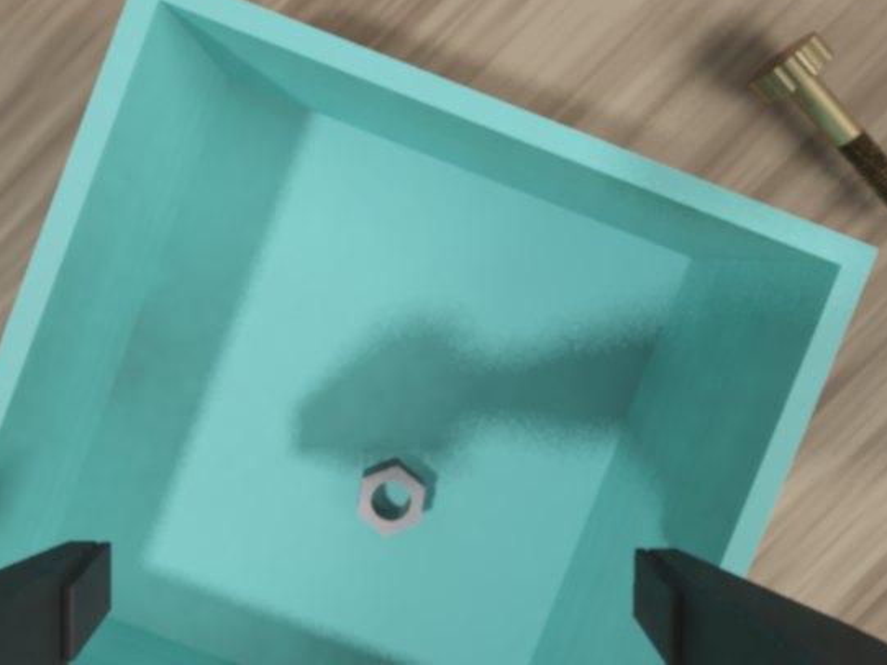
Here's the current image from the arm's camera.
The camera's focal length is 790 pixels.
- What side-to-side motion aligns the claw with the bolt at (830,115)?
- Right 11 cm.
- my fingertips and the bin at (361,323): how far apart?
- 8 cm.
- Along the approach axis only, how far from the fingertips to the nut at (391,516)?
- 6 cm.
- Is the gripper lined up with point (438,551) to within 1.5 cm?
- Nope.
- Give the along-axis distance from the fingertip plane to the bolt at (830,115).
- 6 cm.
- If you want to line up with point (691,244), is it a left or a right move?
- Right.
